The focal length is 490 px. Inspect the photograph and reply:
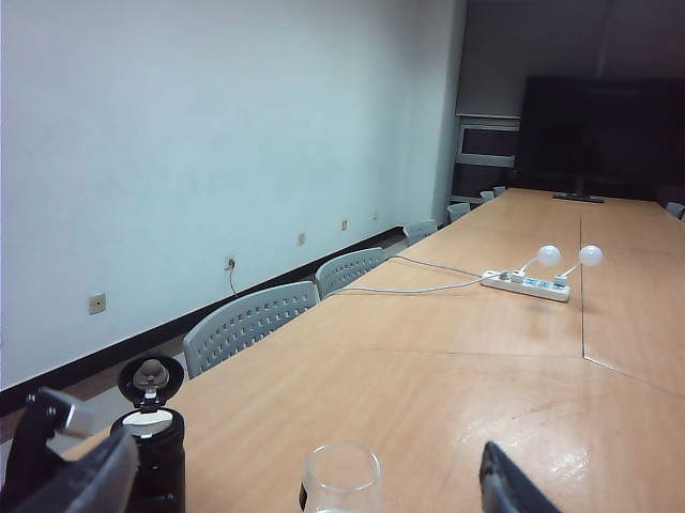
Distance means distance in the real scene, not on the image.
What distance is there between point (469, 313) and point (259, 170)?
7.807 ft

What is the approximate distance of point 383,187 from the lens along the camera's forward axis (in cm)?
550.4

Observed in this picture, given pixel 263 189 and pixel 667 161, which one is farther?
pixel 667 161

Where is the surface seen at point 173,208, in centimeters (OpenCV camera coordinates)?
(-100.2, -26.5, 279.7)

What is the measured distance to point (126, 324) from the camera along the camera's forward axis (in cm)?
265.3

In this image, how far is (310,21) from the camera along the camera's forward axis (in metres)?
3.662

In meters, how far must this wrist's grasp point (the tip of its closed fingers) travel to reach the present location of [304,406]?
0.819

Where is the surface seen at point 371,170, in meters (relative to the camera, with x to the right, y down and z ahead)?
(0.244, -0.891, 5.110)

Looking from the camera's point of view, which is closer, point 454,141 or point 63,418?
point 63,418

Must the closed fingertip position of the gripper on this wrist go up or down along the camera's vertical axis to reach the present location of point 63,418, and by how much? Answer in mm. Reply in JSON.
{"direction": "down", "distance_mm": 90}

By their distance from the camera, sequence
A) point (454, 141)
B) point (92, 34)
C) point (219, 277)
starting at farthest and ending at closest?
point (454, 141), point (219, 277), point (92, 34)

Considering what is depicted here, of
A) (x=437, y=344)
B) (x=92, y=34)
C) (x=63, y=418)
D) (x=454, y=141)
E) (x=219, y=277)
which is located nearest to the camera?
(x=63, y=418)

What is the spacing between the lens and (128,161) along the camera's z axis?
8.113 feet

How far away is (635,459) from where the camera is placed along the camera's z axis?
31.00 inches

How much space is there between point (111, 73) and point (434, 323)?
1.967 meters

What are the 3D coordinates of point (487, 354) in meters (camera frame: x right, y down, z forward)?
(0.326, 0.233, 1.144)

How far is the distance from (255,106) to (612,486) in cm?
304.7

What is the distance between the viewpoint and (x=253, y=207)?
11.298 feet

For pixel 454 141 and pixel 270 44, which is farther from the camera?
pixel 454 141

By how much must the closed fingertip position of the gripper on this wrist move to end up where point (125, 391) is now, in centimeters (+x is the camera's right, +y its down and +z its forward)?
(-20.9, 9.6, 38.2)

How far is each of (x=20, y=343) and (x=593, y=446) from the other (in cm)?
227.7

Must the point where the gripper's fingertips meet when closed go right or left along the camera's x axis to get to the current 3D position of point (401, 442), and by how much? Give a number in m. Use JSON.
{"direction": "right", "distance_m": 0.095}

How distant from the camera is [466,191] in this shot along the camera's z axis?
625.4 cm

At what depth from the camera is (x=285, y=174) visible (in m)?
3.721

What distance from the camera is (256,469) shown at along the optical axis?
70.5cm

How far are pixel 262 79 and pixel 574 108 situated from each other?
361.3 cm

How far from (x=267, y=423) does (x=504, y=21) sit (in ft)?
19.227
